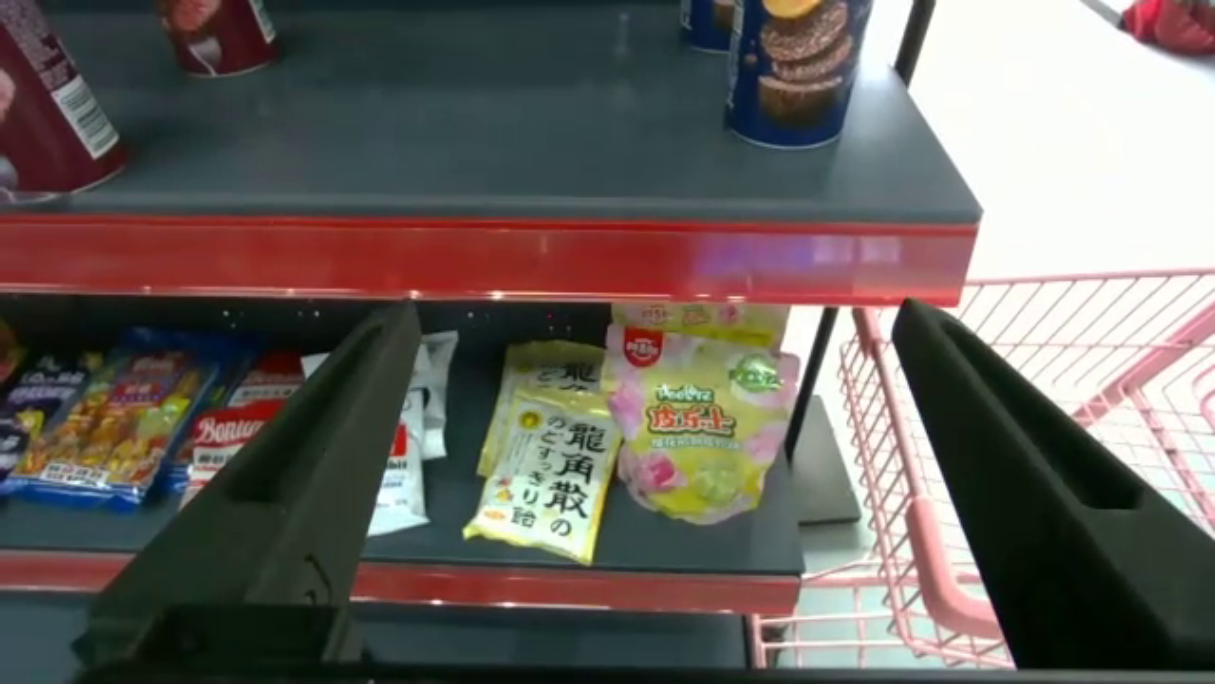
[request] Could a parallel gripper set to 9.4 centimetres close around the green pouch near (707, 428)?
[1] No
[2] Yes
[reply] 1
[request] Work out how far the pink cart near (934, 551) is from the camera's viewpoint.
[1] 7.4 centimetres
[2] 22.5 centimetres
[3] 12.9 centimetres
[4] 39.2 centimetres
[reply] 4
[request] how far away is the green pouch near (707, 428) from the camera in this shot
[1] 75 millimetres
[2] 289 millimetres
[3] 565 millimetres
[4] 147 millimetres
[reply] 3
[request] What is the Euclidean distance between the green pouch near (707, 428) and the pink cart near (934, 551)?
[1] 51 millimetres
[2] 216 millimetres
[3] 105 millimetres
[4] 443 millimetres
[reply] 2
